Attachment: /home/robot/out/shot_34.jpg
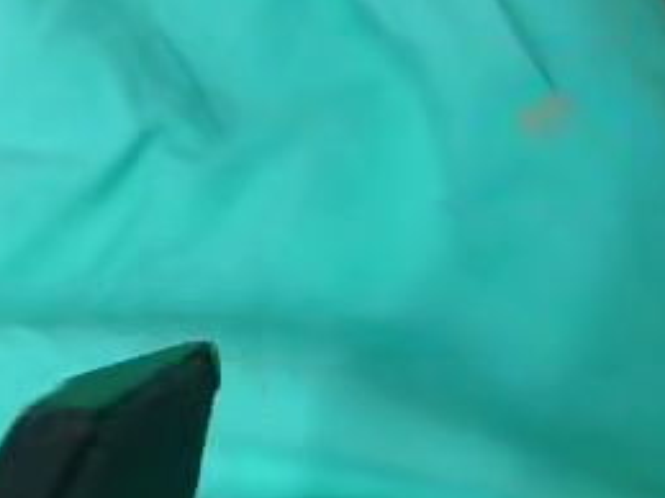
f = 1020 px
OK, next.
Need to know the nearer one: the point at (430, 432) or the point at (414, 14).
Looks like the point at (430, 432).
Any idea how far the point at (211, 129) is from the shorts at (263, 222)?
I get 0.026 m.
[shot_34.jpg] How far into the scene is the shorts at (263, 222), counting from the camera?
It's about 0.220 m away.
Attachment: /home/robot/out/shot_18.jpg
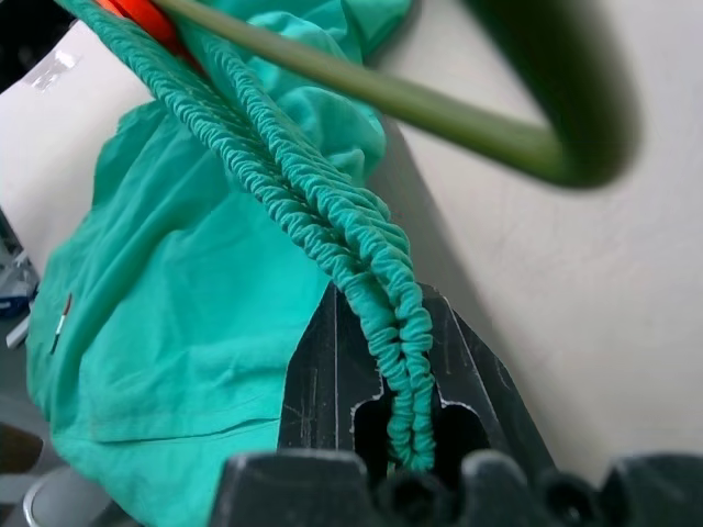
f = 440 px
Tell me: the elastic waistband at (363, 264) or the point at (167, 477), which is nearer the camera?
Closer: the elastic waistband at (363, 264)
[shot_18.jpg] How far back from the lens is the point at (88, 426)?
0.166 m or so.
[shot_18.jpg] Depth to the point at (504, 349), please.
It's 0.150 m away.
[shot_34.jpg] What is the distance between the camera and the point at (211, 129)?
Estimated at 0.230 m.
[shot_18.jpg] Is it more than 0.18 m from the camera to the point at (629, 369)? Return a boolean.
False
